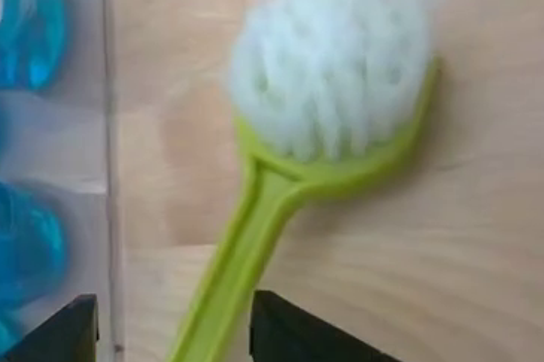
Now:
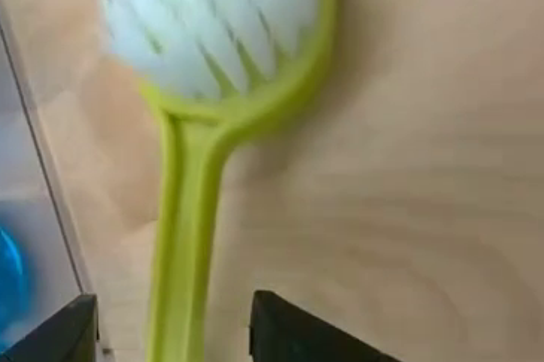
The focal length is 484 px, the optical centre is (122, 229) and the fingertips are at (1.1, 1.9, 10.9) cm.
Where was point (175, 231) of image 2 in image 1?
[227, 259]
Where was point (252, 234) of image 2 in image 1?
[288, 279]
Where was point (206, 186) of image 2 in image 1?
[271, 231]
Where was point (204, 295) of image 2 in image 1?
[239, 323]
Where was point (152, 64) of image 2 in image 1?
[257, 114]
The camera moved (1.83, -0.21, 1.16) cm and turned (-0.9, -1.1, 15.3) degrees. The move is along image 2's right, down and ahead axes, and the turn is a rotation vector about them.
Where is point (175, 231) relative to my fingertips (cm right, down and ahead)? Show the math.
In image 1: (227, 259)
Lens distortion: small
Corrected for the turn = (227, 259) rotated by (0.9, 1.1, -15.3) degrees = (240, 221)
Disparity in x = 240 - 175 = 65 px
Pixels from centre = 240 - 122 = 118 px
Depth = (focal length × move right - pixels from centre × move ahead) / disparity = (484 × 1.83 - 118 × 1.16) / 65 = (885.72 - 136.88) / 65 = 748.84 / 65 = 11.5 cm
Right of the camera = (x - centre x) × depth / focal length = (175 - 122) × 11.5 / 484 = 1.3 cm
Down from the camera = (y - centre y) × depth / focal length = (231 - 229) × 11.5 / 484 = 0.0 cm
Offset = (right, down, depth) - fingertips = (1.3, 0.0, 11.5) - (1.1, 1.9, 10.9) = (0.2, -1.9, 0.6) cm
Between the fingers? maybe
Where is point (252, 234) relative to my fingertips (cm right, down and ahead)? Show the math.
In image 1: (288, 279)
Lens distortion: small
Corrected for the turn = (288, 279) rotated by (0.9, 1.1, -15.3) degrees = (305, 225)
Disparity in x = 305 - 252 = 53 px
Pixels from centre = 305 - 122 = 183 px
Depth = (focal length × move right - pixels from centre × move ahead) / disparity = (484 × 1.83 - 183 × 1.16) / 53 = (885.72 - 212.28) / 53 = 673.44 / 53 = 12.7 cm
Right of the camera = (x - centre x) × depth / focal length = (252 - 122) × 12.7 / 484 = 3.4 cm
Down from the camera = (y - centre y) × depth / focal length = (234 - 229) × 12.7 / 484 = 0.1 cm
Offset = (right, down, depth) - fingertips = (3.4, 0.1, 12.7) - (1.1, 1.9, 10.9) = (2.3, -1.8, 1.8) cm
Between the fingers? no
